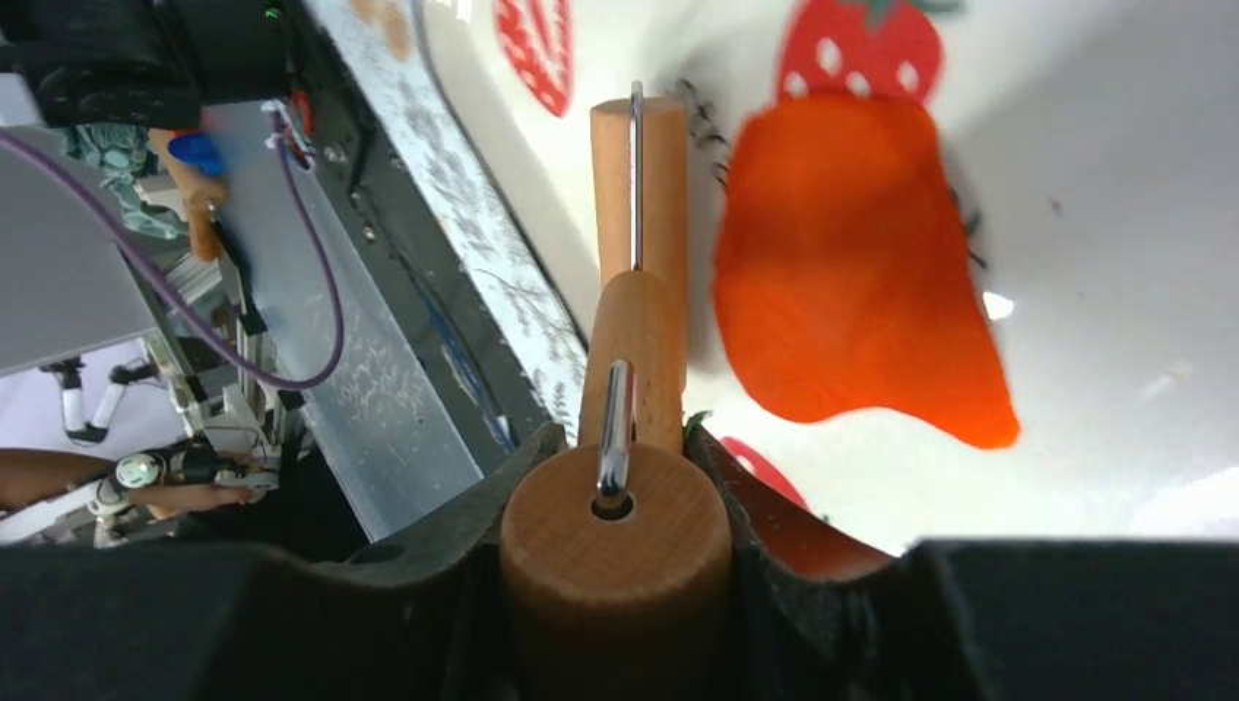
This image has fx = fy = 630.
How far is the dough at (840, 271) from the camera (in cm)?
19.0
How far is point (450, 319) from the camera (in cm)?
40.1
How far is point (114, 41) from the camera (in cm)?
32.4
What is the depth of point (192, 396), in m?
1.922
